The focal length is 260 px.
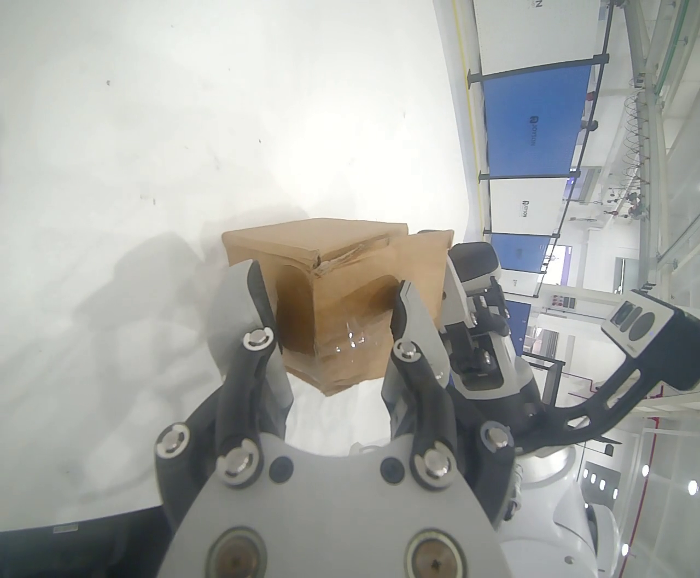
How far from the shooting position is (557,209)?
3.591m

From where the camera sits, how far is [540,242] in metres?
4.221

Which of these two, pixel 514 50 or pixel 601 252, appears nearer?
pixel 514 50

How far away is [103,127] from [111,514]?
7.54 inches

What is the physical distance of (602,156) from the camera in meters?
3.612

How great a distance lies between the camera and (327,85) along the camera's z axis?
0.675ft

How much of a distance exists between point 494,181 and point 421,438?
4.450 m

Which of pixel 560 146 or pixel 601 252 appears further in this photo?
pixel 601 252

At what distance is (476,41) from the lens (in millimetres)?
2348

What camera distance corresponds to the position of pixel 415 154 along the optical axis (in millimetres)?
367

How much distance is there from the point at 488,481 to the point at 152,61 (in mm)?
202

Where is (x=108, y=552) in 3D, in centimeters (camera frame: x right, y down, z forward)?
(-12.7, 14.5, 12.5)

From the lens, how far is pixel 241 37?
0.143 metres

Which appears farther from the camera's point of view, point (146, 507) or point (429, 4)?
point (429, 4)

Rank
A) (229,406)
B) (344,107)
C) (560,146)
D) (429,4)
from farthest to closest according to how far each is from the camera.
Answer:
(560,146) > (429,4) > (344,107) > (229,406)

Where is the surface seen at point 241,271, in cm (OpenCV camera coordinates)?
(-4.0, -0.7, 10.7)

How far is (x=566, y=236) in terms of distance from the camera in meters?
4.679

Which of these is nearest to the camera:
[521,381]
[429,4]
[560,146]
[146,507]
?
[146,507]

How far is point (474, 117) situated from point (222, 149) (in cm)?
370.1

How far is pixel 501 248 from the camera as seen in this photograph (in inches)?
185.51

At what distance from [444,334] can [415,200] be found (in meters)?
0.292

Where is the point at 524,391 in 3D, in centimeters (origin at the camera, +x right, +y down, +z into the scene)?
(12.8, 7.1, 17.6)

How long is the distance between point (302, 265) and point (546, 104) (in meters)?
3.667
